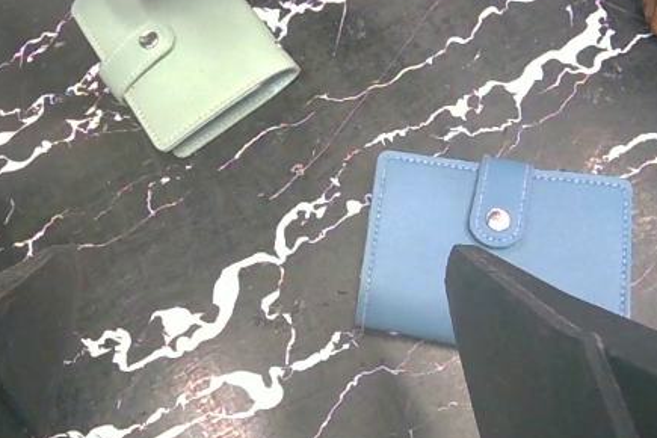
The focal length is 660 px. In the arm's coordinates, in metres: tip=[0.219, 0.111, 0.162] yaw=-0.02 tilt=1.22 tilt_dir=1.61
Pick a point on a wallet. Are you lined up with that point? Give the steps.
Wallet: at (550, 218)
Going straight down, the gripper lands at: (313, 333)
Error right in the picture: about 0.099 m
Error up in the picture: about 0.041 m
Picture right, in the arm's axes = (cos(yaw), sin(yaw)) = (cos(-0.02), sin(-0.02)) = (1.000, -0.020)
Picture up, in the arm's axes = (-sin(yaw), cos(yaw)) = (0.020, 1.000)
Move = error right * picture right + error up * picture up = 0.099 * (1.000, -0.020) + 0.041 * (0.020, 1.000) = (0.100, 0.039) m
Target = tip + move = (0.219, 0.111) + (0.100, 0.039) = (0.319, 0.150) m
Length of the move = sqrt(0.100^2 + 0.039^2) = 0.107 m
Lined up (within 0.02 m)? 0.107 >= 0.02, so no
